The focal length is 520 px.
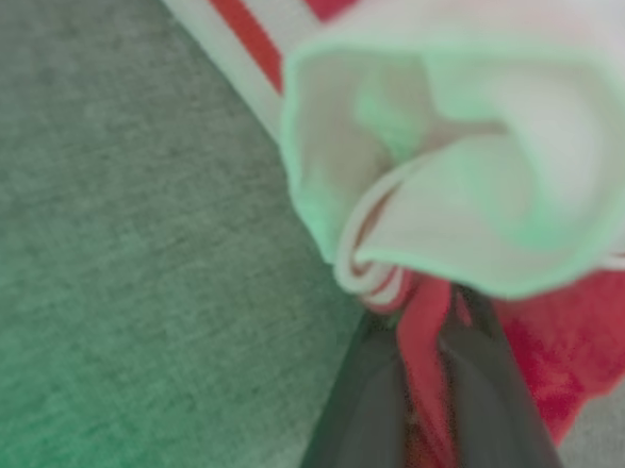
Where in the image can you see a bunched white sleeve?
[504, 153]

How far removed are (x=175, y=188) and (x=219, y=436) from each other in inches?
1.75

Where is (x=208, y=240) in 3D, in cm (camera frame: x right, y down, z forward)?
(-1.6, 0.1, 9.0)

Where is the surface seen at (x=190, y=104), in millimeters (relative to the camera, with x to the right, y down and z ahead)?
(-18, -20, 83)

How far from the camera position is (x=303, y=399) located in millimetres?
102

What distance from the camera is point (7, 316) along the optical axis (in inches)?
3.42

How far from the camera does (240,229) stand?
9.0 centimetres

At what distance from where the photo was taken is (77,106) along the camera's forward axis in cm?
8.1

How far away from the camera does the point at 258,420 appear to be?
0.333 feet

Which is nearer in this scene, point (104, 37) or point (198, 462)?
point (104, 37)

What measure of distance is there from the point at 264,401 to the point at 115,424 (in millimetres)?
23

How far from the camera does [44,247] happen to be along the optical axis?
85 millimetres

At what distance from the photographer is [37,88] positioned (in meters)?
0.079

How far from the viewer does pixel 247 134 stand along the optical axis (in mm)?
86
